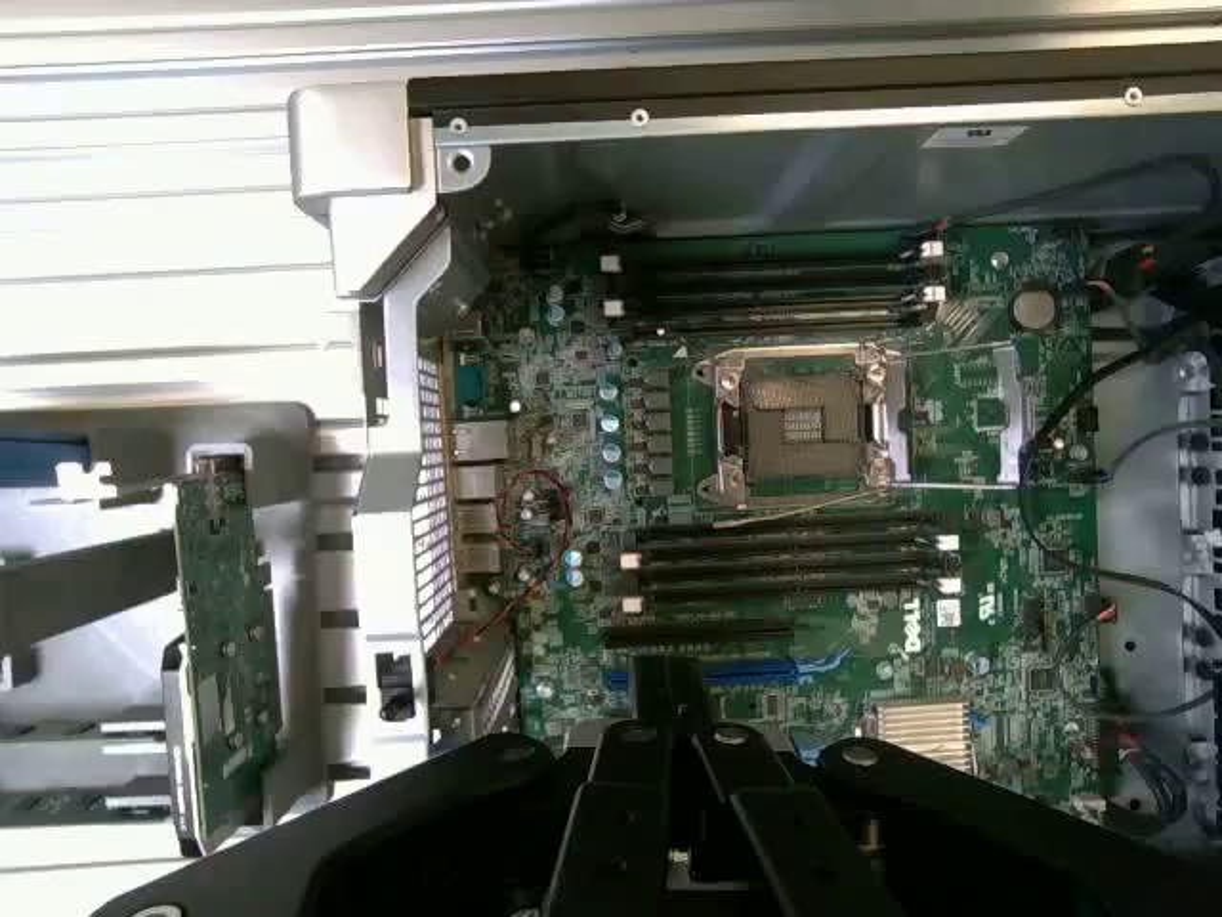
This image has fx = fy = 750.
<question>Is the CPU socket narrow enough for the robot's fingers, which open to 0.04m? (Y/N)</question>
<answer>N</answer>
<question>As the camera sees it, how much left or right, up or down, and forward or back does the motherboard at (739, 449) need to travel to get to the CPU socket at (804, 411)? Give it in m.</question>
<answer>right 0.031, up 0.018, forward 0.001</answer>
